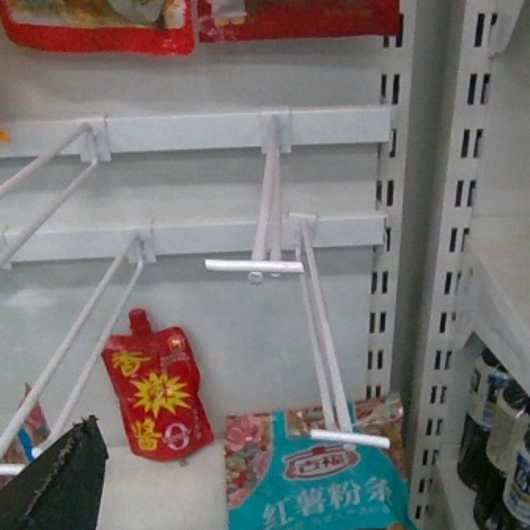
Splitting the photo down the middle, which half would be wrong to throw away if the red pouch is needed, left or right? Left
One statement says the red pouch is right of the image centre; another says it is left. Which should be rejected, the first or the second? The first
